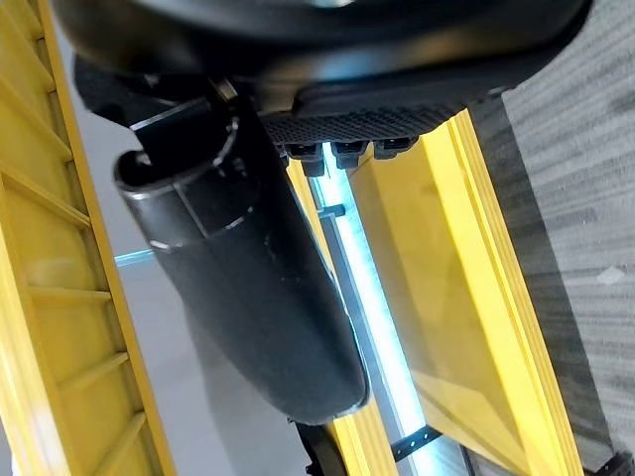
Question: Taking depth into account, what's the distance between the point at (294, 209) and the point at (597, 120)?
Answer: Just about 82.8 cm.

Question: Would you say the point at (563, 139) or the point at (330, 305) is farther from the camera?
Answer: The point at (563, 139).

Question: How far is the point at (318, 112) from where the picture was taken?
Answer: The depth is 6.1 cm.

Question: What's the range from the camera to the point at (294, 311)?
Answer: Approximately 6.6 cm.

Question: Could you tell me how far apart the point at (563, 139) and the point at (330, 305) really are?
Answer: The distance is about 84.8 cm.

